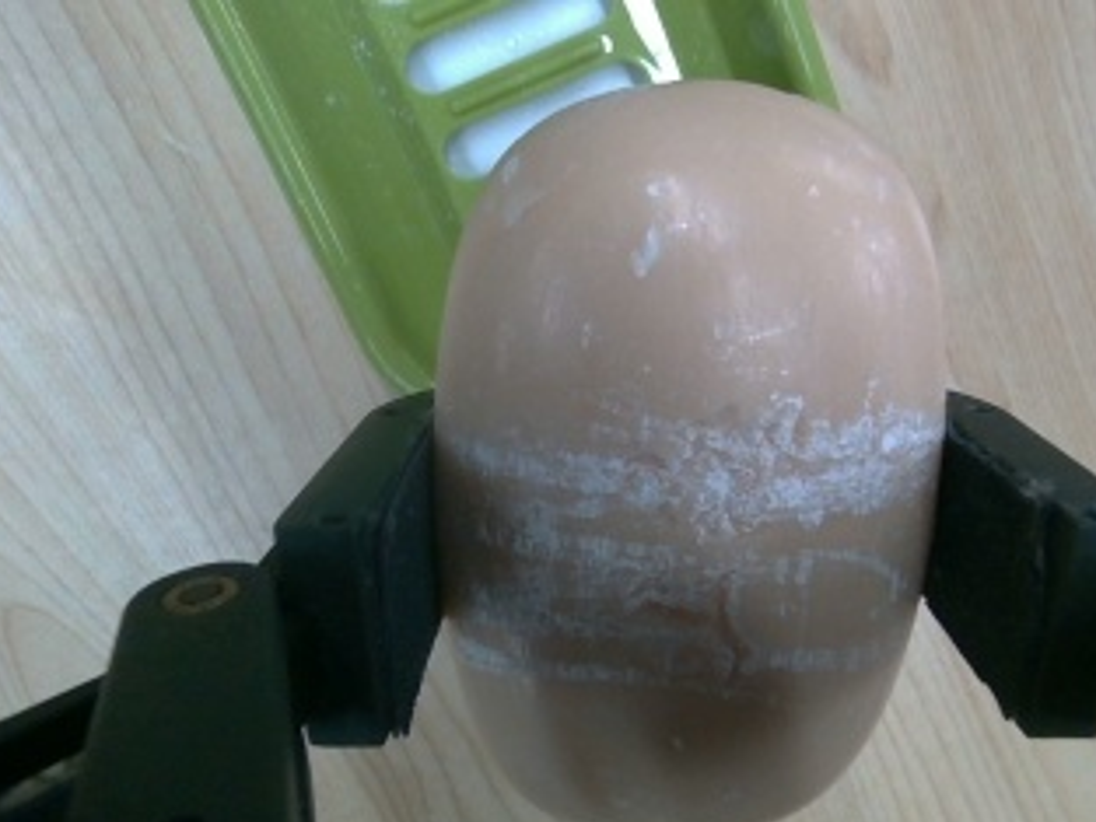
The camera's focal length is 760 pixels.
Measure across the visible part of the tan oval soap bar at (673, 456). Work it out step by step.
Real size ≈ 4.8 cm
Edges: (435, 456), (936, 456)
Size in the image = 936 - 435 = 501 px
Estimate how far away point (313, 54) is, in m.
0.15
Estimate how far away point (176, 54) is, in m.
0.15
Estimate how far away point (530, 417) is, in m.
0.07
